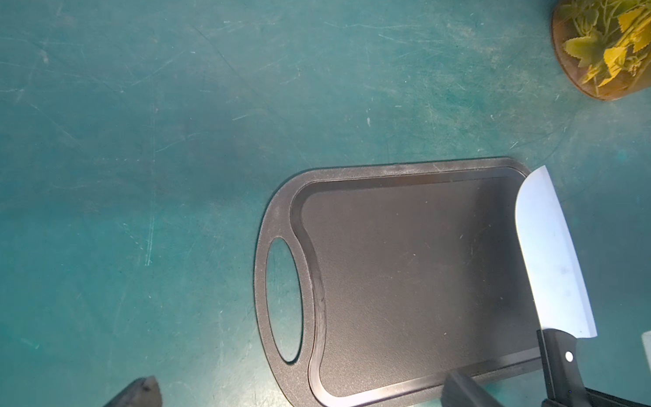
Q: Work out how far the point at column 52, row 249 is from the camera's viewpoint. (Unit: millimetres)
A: approx. 200mm
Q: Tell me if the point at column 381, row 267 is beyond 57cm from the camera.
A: no
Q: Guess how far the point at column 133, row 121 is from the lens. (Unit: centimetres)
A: approx. 22.6cm
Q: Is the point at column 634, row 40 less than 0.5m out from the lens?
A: yes
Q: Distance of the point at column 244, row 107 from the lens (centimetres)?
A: approx. 25.4cm
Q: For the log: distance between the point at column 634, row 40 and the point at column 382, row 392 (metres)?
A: approx. 0.415m
